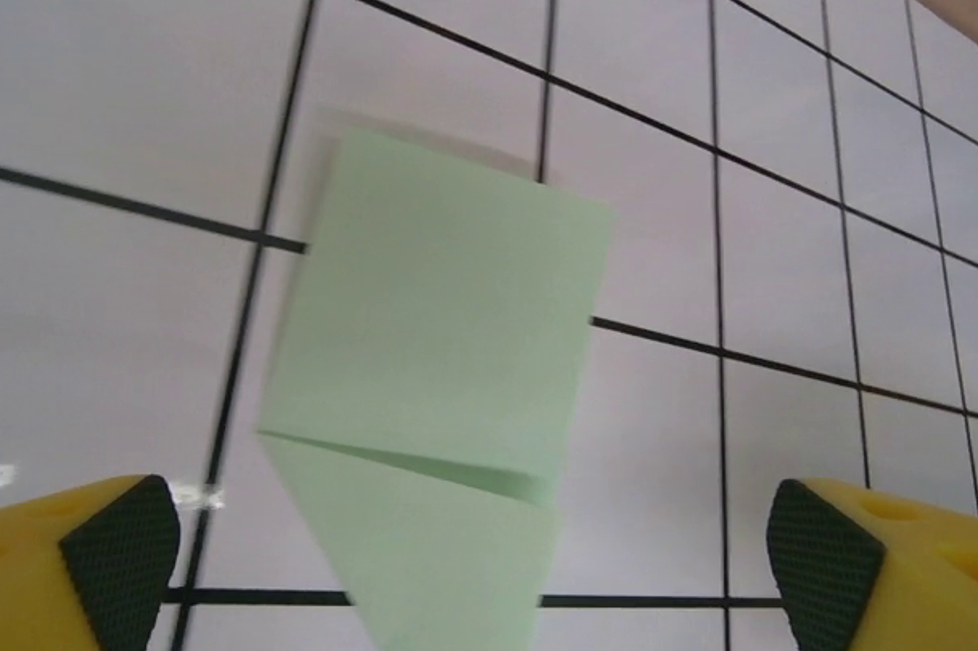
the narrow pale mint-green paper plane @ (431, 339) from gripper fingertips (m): 0.12
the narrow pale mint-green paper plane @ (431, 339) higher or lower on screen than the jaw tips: higher
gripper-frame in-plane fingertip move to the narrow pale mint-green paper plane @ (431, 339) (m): left 0.01 and down 0.04
